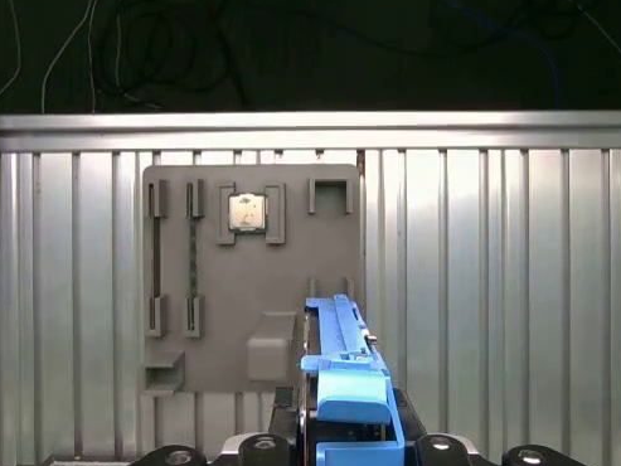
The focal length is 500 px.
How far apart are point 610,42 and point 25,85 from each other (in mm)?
1574

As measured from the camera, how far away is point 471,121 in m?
0.48

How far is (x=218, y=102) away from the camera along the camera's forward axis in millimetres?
1311

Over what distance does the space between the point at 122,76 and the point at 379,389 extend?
1.37 metres

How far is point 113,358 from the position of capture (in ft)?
1.62

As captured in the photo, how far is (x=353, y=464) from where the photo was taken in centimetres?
11.9

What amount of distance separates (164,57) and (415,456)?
1365mm

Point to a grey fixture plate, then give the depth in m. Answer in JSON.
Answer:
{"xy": [204, 348], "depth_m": 0.481}

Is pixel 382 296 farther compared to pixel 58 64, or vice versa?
pixel 58 64

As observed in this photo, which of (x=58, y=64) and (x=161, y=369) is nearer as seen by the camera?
(x=161, y=369)

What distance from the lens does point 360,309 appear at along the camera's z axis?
482 mm

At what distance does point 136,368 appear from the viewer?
1.618 ft

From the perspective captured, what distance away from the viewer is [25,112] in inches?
52.23

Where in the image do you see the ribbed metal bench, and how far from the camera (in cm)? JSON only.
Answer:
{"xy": [518, 261], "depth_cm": 48.3}

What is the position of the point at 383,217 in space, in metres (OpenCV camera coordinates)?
(0.071, -0.015, 0.484)

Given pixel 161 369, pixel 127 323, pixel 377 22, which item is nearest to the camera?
pixel 161 369

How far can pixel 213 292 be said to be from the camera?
0.48m

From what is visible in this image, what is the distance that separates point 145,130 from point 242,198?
12.1 centimetres

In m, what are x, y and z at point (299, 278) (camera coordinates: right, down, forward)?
(-0.011, 0.044, 0.477)
